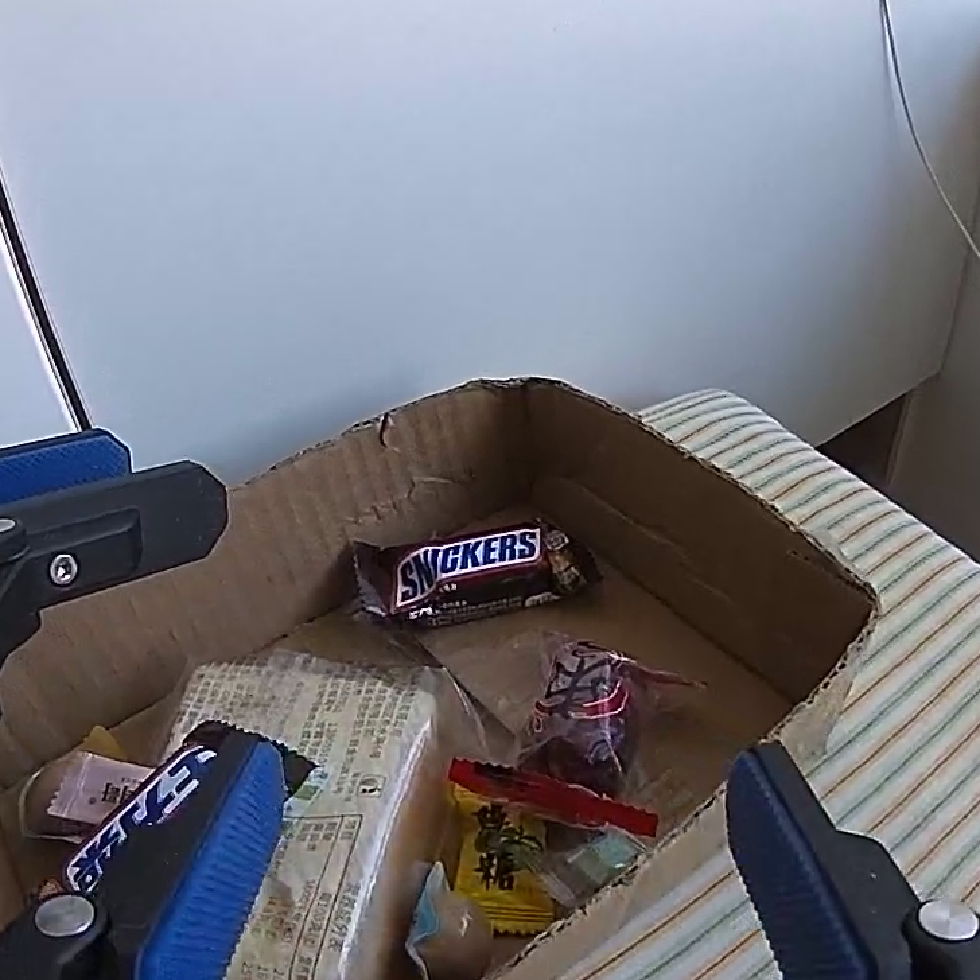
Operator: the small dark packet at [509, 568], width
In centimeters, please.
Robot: 2.9 cm or so.
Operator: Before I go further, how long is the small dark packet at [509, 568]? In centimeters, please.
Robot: 8.2 cm or so.
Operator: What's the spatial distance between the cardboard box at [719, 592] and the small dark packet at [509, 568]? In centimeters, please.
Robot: Just about 7.0 cm.
